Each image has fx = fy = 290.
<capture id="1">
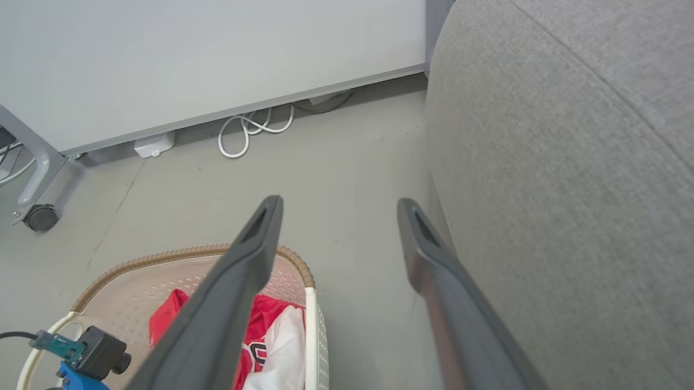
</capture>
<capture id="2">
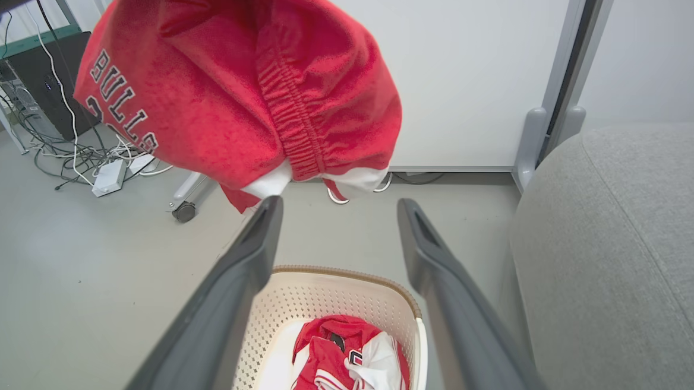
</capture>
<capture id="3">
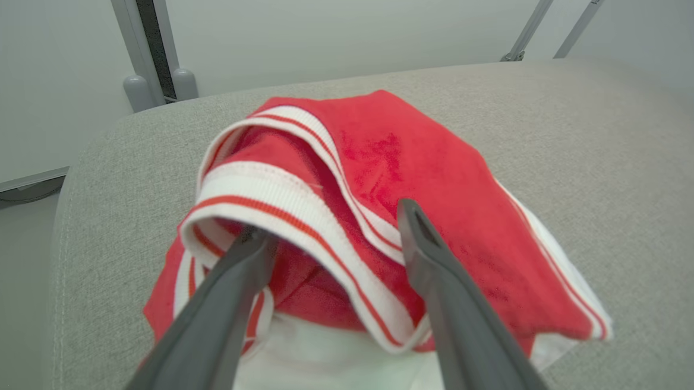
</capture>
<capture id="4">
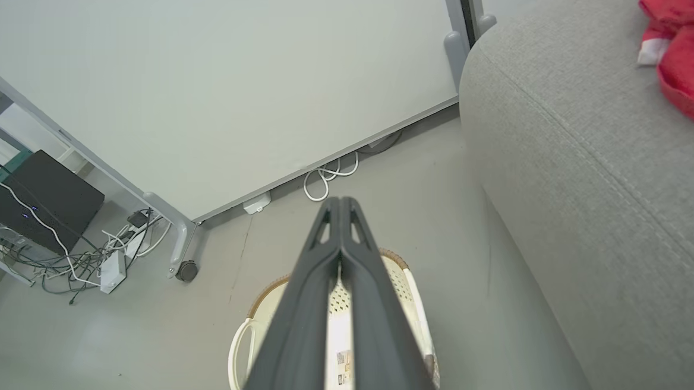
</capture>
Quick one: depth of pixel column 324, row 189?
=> 90 centimeters
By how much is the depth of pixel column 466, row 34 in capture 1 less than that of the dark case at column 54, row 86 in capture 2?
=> 111 centimeters
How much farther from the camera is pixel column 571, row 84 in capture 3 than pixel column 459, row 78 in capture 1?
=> 21 centimeters
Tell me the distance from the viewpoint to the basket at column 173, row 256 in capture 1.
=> 33 centimeters
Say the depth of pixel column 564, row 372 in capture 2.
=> 30 centimeters
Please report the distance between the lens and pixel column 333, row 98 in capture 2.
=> 12 centimeters
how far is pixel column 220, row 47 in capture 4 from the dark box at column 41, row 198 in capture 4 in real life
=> 167 centimeters
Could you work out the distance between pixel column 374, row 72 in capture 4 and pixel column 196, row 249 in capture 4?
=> 82 centimeters
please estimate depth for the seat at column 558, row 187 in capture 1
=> 14 centimeters
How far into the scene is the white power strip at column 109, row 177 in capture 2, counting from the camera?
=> 109 centimeters
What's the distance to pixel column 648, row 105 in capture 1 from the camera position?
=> 11 centimeters
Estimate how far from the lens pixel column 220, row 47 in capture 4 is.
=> 63 centimeters
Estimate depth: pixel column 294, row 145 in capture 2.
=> 13 centimeters
